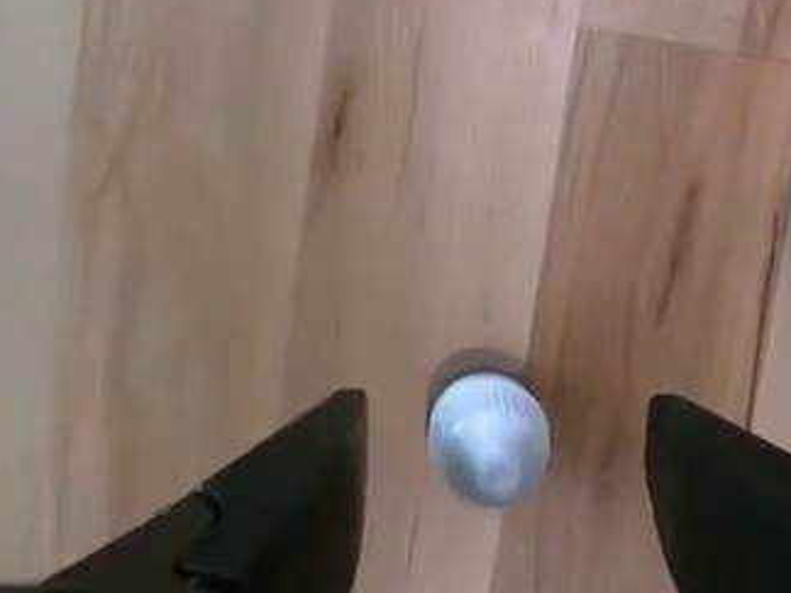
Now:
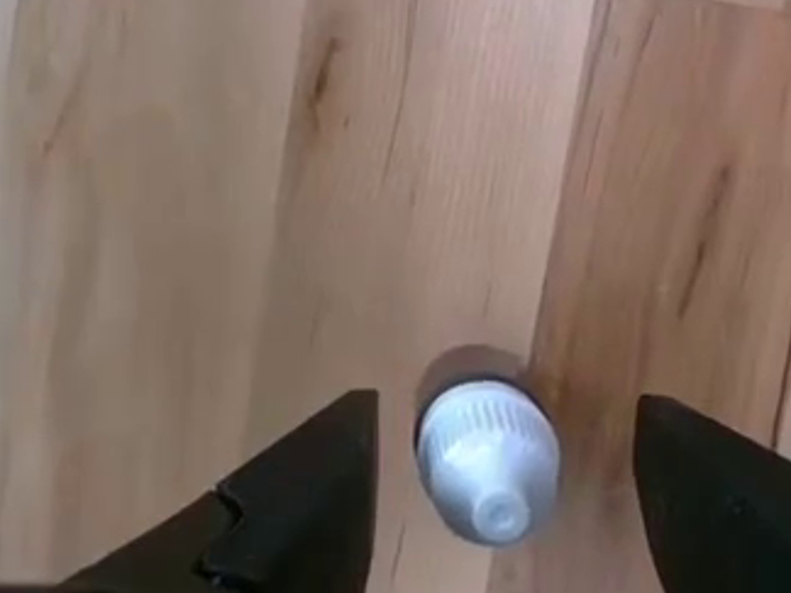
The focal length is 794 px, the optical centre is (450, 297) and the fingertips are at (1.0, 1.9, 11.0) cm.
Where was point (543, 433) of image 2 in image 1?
[536, 416]
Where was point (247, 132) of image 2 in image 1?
[275, 170]
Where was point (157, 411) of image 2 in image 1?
[198, 409]
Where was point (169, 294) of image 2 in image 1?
[208, 309]
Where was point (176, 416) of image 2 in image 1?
[215, 413]
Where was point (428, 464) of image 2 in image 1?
[438, 440]
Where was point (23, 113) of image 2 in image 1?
[80, 161]
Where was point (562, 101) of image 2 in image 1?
[549, 134]
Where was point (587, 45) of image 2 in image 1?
[568, 85]
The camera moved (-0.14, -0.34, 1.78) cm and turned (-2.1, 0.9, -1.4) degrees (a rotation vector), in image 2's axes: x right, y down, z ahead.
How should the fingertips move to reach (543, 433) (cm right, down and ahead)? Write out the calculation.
Same point in image 1: (536, 416)
Lens distortion: small
With the camera's turn undone = (536, 416) rotated by (2.1, -0.9, 1.4) degrees = (520, 388)
Parallax in y = 388 - 433 = -45 px
Pixels from centre = 388 - 297 = 91 px
Depth = (focal length × move down - pixels from centre × move ahead) / parallax = (794 × (-0.34) - 91 × 1.78) / (-45) = (-269.96 - 161.98) / (-45) = -431.94 / (-45) = 9.6 cm
Right of the camera = (x - centre x) × depth / focal length = (543 - 450) × 9.6 / 794 = 1.1 cm
Down from the camera = (y - centre y) × depth / focal length = (433 - 297) × 9.6 / 794 = 1.6 cm
Offset = (right, down, depth) - fingertips = (1.1, 1.6, 9.6) - (1.0, 1.9, 11.0) = (0.1, -0.3, -1.4) cm
Between the fingers? yes
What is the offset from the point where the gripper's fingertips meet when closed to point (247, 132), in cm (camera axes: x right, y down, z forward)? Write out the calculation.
Same point in image 1: (275, 170)
Lens distortion: small
With the camera's turn undone = (275, 170) rotated by (2.1, -0.9, 1.4) degrees = (264, 135)
Parallax in x = 264 - 247 = 17 px
Pixels from centre = 264 - 450 = -186 px
Depth = (focal length × move right - pixels from centre × move ahead) / parallax = (794 × (-0.14) - (-186) × 1.78) / 17 = (-111.16 - (-331.08)) / 17 = 219.92 / 17 = 12.9 cm
Right of the camera = (x - centre x) × depth / focal length = (247 - 450) × 12.9 / 794 = -3.3 cm
Down from the camera = (y - centre y) × depth / focal length = (132 - 297) × 12.9 / 794 = -2.7 cm
Offset = (right, down, depth) - fingertips = (-3.3, -2.7, 12.9) - (1.0, 1.9, 11.0) = (-4.3, -4.6, 1.9) cm
Between the fingers? no
